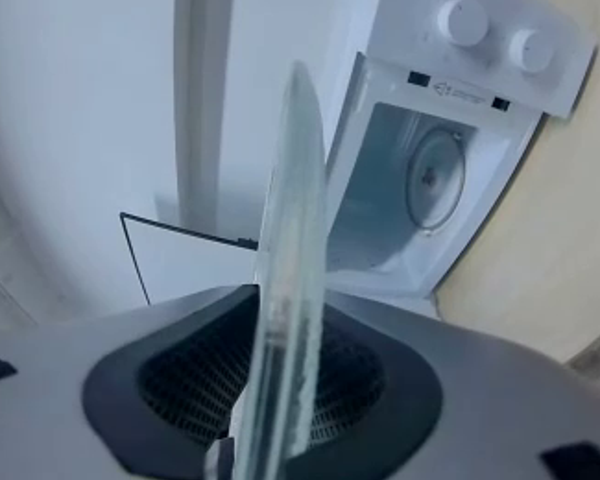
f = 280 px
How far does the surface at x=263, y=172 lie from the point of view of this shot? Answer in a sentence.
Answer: The camera is 124.7 cm from the surface at x=263, y=172.
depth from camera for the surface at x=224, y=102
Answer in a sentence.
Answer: It's 98.0 cm away.
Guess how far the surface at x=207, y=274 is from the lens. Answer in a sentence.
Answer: The camera is 142.6 cm from the surface at x=207, y=274.
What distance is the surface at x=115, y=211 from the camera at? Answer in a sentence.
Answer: It's 135.8 cm away.
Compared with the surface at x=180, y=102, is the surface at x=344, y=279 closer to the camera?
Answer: yes
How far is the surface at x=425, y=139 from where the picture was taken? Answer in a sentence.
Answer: The surface at x=425, y=139 sits about 46.2 cm away.
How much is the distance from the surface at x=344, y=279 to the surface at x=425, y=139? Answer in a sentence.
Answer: I get 28.6 cm.
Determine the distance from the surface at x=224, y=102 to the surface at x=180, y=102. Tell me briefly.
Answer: Just about 17.8 cm.
